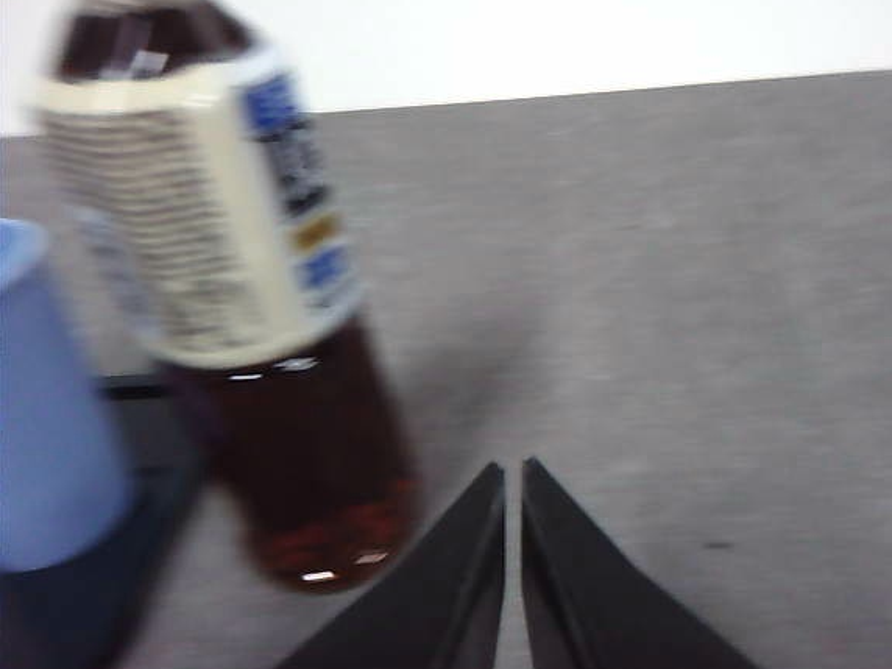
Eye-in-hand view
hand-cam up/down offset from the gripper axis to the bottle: up: 4.8 centimeters
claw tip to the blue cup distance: 19.9 centimeters
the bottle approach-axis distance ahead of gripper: 5.4 centimeters
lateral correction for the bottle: left
